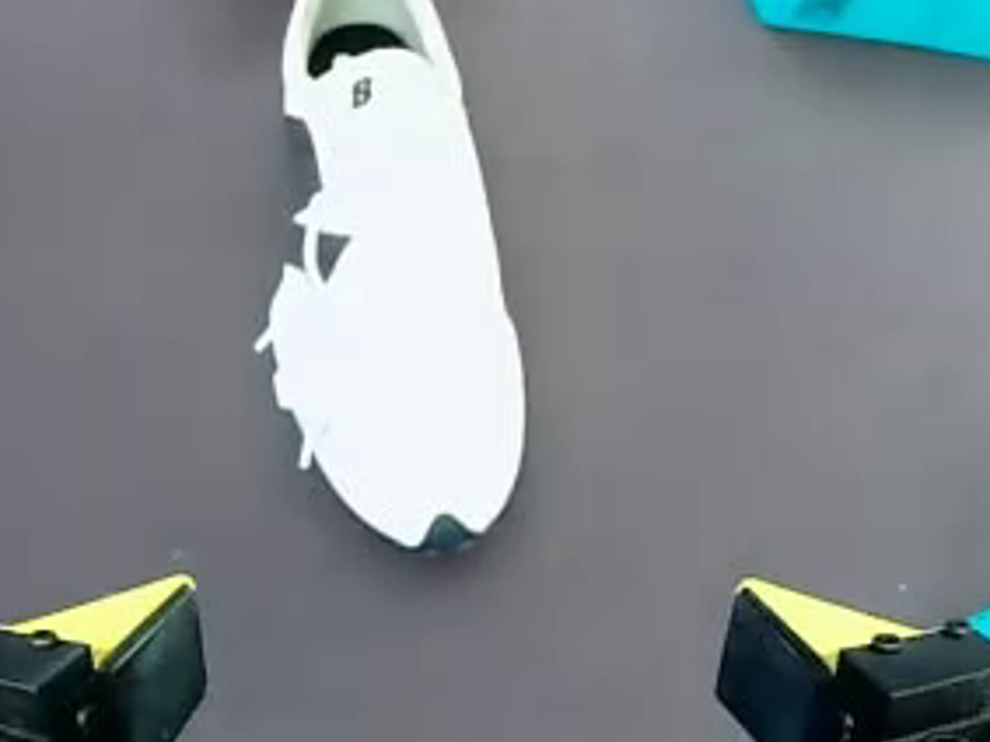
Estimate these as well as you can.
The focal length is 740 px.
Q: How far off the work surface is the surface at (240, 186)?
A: It's 0.0 cm up.
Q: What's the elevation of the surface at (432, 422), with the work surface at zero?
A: Its height is 6.5 cm.
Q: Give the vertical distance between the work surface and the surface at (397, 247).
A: It's 8.0 cm up.
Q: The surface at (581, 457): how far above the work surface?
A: It's 0.0 cm up.
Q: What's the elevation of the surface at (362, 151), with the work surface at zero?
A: It's 9.3 cm up.
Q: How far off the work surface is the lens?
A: The camera is at 34.8 cm.
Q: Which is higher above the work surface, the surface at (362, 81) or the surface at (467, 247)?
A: It's the surface at (362, 81).
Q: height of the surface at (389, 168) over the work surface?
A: Its height is 9.2 cm.
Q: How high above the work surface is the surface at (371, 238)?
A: It's 8.2 cm up.
